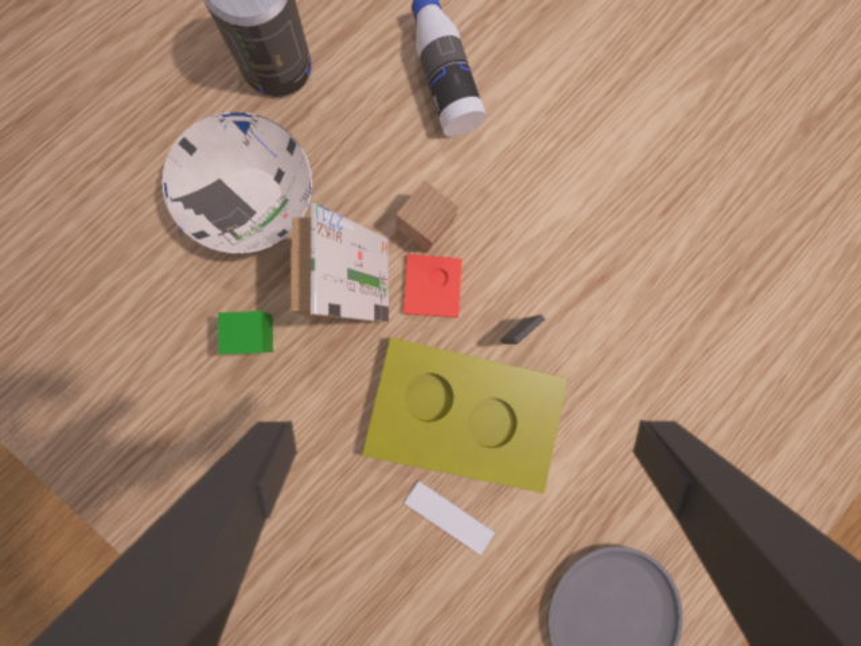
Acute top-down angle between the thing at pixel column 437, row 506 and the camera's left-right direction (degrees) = 35°
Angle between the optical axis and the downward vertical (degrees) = 7°
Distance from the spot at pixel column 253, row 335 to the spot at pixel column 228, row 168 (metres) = 0.18 meters
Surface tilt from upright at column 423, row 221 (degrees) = 90°
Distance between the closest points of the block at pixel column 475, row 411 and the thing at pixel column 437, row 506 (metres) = 0.02 meters
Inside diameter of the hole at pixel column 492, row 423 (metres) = 0.05 meters
